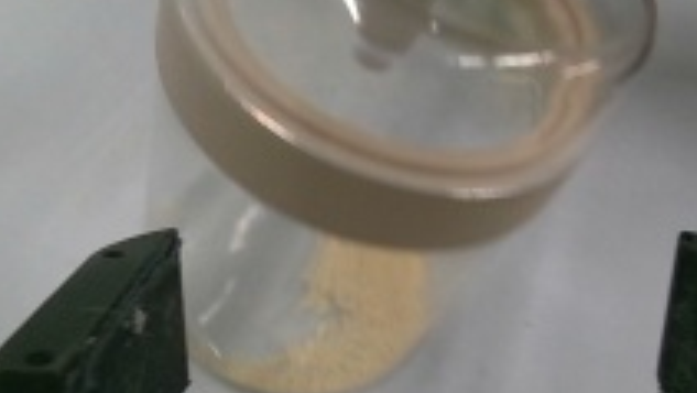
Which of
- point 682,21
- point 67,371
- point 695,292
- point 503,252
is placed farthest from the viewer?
point 682,21

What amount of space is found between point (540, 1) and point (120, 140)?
12.2cm

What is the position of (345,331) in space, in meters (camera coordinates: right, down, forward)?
(-0.001, 0.036, 0.190)

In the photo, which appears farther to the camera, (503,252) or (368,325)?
(503,252)

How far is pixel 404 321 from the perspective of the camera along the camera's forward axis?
0.20 meters

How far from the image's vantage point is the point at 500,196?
0.11 metres

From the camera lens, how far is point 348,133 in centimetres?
10.4

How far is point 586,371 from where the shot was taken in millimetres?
205

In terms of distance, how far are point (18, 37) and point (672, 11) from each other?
264 millimetres

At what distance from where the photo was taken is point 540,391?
197mm

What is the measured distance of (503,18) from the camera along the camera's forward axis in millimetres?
146

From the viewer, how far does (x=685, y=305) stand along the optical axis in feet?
0.32

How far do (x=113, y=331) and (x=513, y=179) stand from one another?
65 mm

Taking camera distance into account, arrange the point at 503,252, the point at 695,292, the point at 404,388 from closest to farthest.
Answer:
1. the point at 695,292
2. the point at 404,388
3. the point at 503,252

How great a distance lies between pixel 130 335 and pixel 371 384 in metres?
0.11

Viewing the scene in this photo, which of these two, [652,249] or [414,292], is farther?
[652,249]

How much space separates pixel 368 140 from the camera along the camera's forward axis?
0.344 feet

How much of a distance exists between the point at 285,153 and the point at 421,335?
10.9 centimetres

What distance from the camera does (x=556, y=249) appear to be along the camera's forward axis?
0.23m

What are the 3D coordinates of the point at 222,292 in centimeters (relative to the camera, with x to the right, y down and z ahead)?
(-3.3, 2.5, 18.8)

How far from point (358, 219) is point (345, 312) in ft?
0.31

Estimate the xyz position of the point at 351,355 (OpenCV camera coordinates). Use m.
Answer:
(0.001, 0.042, 0.186)

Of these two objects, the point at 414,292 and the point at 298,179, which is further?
the point at 414,292
